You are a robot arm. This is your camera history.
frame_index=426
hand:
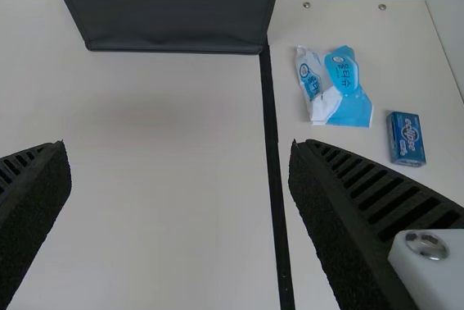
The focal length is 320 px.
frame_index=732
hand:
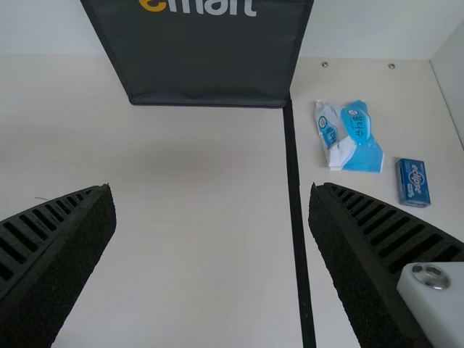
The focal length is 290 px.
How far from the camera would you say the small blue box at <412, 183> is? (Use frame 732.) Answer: 45.5 cm
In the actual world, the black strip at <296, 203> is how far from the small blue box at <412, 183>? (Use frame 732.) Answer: 19.1 cm
